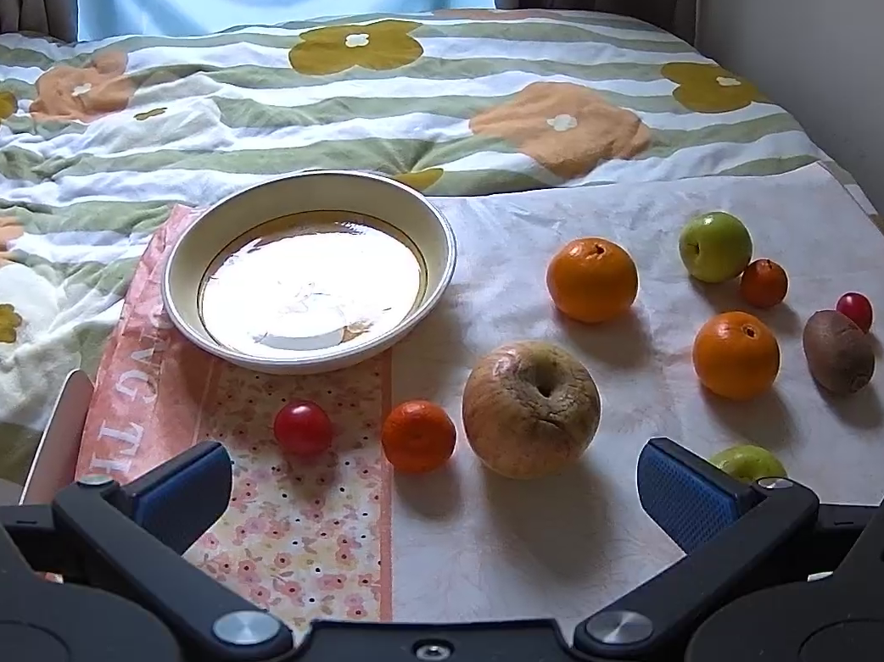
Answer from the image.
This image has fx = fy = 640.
The breadth of the small red tomato at <302, 426> is about 3 centimetres.
From the lens, the small red tomato at <302, 426> is about 33 centimetres away.
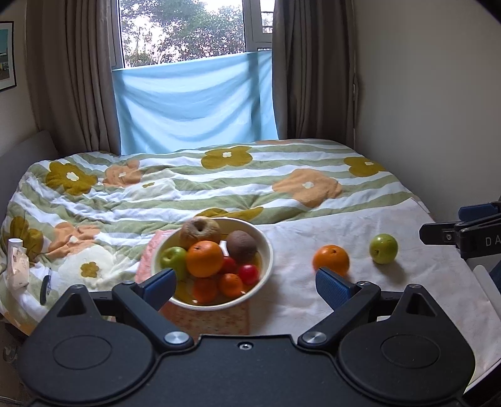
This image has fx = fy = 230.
The breadth of the small glossy red tomato at <247, 271> is about 3 centimetres.
From the lens, the small glossy red tomato at <247, 271> is about 34 centimetres away.
